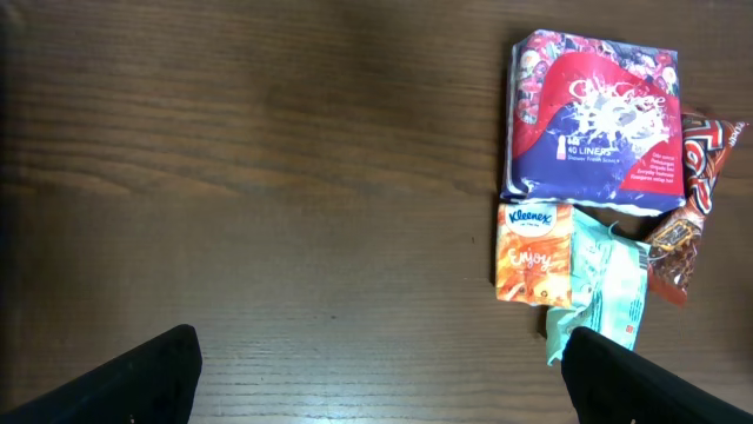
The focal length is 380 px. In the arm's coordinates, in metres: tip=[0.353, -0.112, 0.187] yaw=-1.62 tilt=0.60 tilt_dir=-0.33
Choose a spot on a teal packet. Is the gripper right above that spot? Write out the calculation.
Teal packet: at (610, 258)
Where the gripper would land: (330, 287)
Offset right in the image ≈ 0.206 m
Offset up in the image ≈ 0.023 m
Image right, in the arm's axes = (cos(yaw), sin(yaw)) = (cos(-1.62), sin(-1.62)) = (-0.049, -0.999)
Image up, in the arm's axes = (-sin(yaw), cos(yaw)) = (0.999, -0.049)
Move = offset right × image right + offset up × image up = 0.206 × (-0.049, -0.999) + 0.023 × (0.999, -0.049) = (0.013, -0.207) m
New position = tip + move = (0.353, -0.112) + (0.013, -0.207) = (0.366, -0.319) m
Length of the move = √(0.013² + (-0.207)²) = 0.207 m
Lined up (within 0.02 m)? 0.207 ≥ 0.02, so no
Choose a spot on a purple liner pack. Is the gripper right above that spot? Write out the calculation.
Purple liner pack: at (594, 123)
Where the gripper would land: (330, 287)
Offset right in the image ≈ 0.177 m
Offset up in the image ≈ 0.116 m
Image right, in the arm's axes = (cos(yaw), sin(yaw)) = (cos(-1.62), sin(-1.62)) = (-0.049, -0.999)
Image up, in the arm's axes = (-sin(yaw), cos(yaw)) = (0.999, -0.049)
Move = offset right × image right + offset up × image up = 0.177 × (-0.049, -0.999) + 0.116 × (0.999, -0.049) = (0.107, -0.183) m
New position = tip + move = (0.353, -0.112) + (0.107, -0.183) = (0.460, -0.295) m
Length of the move = √(0.107² + (-0.183)²) = 0.212 m
Lined up (within 0.02 m)? 0.212 ≥ 0.02, so no
